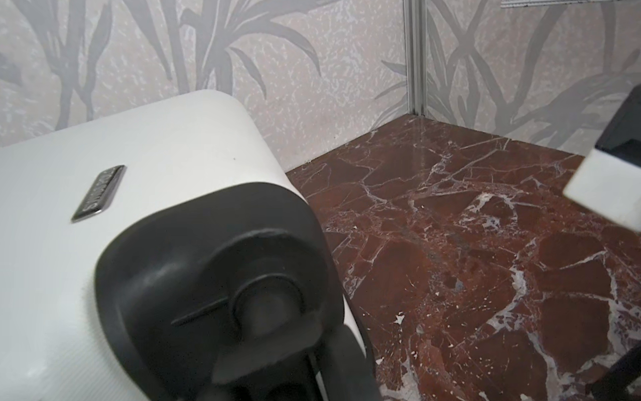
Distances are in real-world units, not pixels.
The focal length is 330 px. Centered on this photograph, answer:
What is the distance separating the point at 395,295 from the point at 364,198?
0.659 feet

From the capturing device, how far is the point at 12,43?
1.495 ft

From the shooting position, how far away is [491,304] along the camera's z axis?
32.6 cm

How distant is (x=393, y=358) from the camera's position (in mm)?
300

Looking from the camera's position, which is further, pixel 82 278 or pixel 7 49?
pixel 7 49

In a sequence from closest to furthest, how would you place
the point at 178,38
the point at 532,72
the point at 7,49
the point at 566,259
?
the point at 566,259
the point at 7,49
the point at 178,38
the point at 532,72

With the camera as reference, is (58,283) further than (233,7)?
No

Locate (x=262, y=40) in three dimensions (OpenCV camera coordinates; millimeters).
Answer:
(-100, -260, 623)

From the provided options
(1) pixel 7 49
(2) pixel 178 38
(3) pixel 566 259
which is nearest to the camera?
(3) pixel 566 259

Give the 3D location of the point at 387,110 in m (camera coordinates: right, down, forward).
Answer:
(0.160, -0.195, 0.817)

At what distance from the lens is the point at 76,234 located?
133 millimetres

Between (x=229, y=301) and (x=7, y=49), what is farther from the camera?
(x=7, y=49)

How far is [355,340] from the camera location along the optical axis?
0.276ft

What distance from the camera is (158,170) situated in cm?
17.1

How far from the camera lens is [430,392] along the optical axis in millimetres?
268

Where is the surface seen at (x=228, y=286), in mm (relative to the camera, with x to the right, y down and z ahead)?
(-30, 27, 109)

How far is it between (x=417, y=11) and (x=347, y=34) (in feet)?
0.548

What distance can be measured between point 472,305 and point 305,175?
39.2 cm

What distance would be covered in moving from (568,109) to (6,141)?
0.858 metres

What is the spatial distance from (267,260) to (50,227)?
0.340 ft

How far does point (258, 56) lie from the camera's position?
2.054 feet

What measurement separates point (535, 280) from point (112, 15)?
626 mm

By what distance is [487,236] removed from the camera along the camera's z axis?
0.410 meters
